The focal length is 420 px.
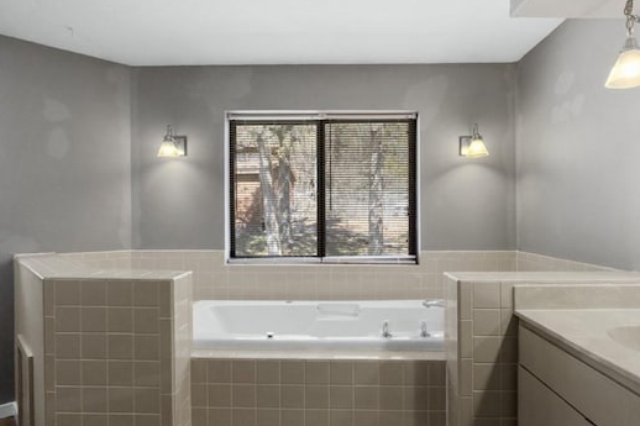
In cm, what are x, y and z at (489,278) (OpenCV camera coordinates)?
(70, 27, 171)

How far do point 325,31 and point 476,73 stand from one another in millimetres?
1257

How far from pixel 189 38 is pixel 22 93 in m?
1.14

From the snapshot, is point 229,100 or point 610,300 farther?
point 229,100

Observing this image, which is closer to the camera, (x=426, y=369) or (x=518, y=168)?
(x=426, y=369)

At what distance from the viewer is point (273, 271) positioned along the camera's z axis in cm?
315

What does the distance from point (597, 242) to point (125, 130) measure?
321 cm

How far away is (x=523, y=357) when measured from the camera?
5.16 feet

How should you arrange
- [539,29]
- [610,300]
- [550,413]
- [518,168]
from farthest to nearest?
[518,168] → [539,29] → [610,300] → [550,413]

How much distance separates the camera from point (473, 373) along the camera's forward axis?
165 cm

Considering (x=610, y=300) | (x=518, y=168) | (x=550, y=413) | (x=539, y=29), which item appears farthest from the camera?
(x=518, y=168)

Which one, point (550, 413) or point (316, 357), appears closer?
point (550, 413)

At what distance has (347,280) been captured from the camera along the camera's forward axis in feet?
10.3

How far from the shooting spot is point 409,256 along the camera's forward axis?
3.27m

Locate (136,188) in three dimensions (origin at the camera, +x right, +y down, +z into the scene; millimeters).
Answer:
(-1415, -187, 3208)

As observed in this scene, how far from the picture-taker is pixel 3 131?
264cm

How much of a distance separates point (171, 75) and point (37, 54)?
847 millimetres

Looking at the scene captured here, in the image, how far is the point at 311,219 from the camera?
10.7 feet

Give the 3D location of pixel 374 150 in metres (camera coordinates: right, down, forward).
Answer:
(0.43, -0.49, 3.28)

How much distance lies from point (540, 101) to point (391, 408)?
2220mm

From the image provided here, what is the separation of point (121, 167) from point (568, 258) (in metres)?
3.12

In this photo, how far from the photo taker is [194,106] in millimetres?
3198

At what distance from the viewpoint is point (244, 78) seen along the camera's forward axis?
10.4 ft
